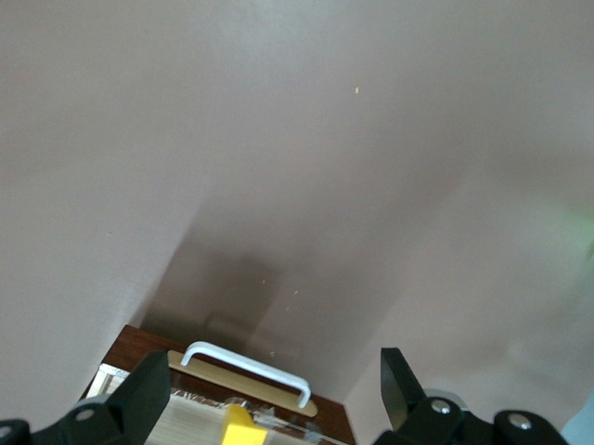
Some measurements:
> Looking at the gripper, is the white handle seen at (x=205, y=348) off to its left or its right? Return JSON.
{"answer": "left"}
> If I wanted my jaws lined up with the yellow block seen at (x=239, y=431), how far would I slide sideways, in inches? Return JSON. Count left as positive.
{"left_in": 2}
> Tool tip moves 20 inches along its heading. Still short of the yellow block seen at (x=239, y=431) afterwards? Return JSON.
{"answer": false}
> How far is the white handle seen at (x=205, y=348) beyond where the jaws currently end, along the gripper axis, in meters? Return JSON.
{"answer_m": 0.24}
